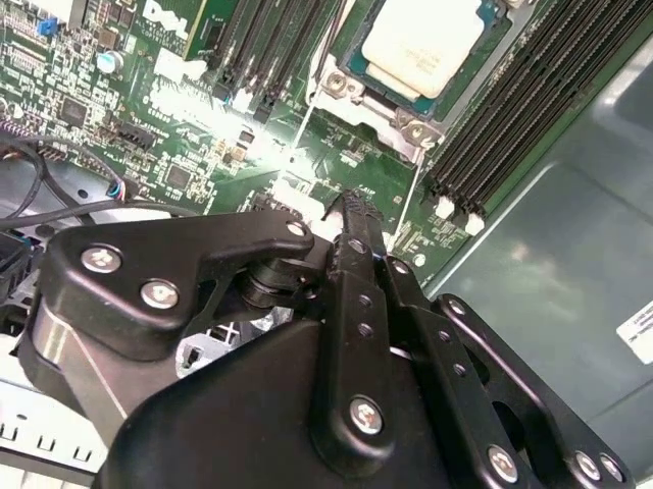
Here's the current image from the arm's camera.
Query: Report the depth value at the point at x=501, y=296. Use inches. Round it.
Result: 8
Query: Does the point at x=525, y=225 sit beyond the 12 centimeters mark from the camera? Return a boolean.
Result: true
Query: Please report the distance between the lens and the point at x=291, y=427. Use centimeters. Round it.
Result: 6
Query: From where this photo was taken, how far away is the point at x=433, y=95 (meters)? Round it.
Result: 0.19
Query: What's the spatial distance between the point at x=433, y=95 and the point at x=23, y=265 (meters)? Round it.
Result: 0.20
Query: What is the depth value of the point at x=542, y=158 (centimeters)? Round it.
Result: 21
